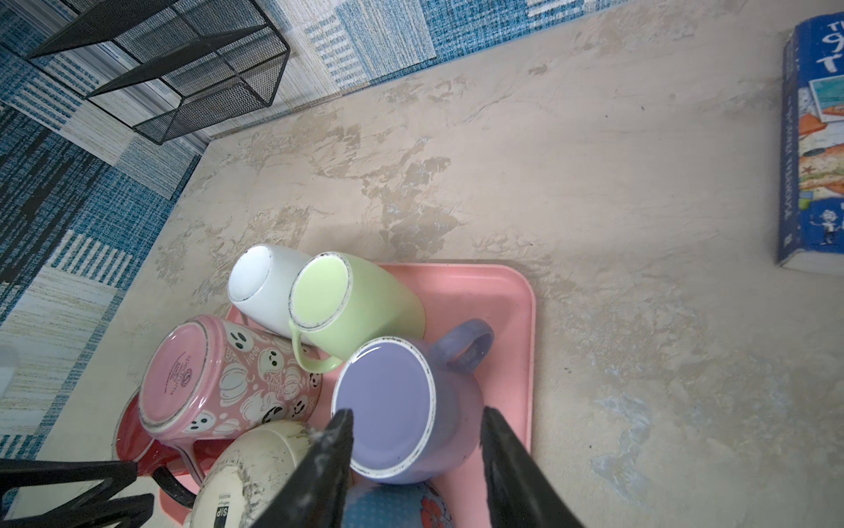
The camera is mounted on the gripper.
### On which side of the pink mug at pixel (224, 382), left or right as the camera sees it, should a brace go so it doesn't tip when the gripper pushes it sideways?
left

### From the viewpoint of someone looking back toward the camera, is the pink mug at pixel (224, 382) on their left or right?
right

